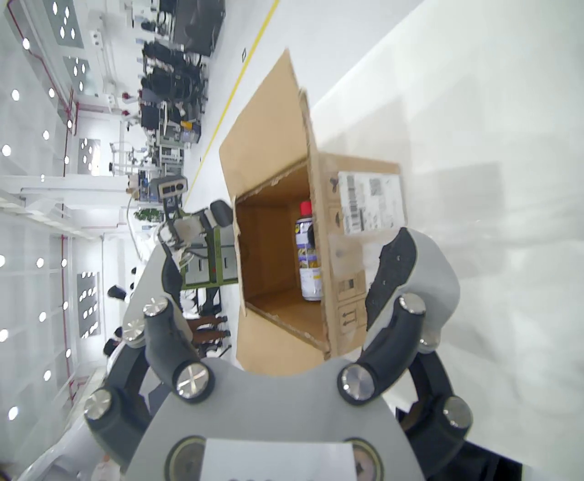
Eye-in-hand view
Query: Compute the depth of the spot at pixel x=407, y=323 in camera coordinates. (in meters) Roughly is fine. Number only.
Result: 0.07
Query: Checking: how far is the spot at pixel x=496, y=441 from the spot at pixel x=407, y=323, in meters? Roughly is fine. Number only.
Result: 0.36
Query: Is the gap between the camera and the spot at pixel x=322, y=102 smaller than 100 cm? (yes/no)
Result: Yes.
